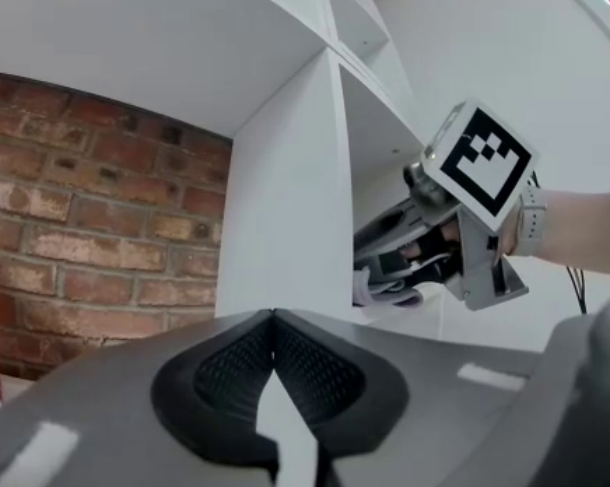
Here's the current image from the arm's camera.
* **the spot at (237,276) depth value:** 256 millimetres
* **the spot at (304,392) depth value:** 92 millimetres
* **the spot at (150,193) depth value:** 300 millimetres
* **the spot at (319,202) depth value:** 163 millimetres
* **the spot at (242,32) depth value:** 140 millimetres
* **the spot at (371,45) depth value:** 404 millimetres
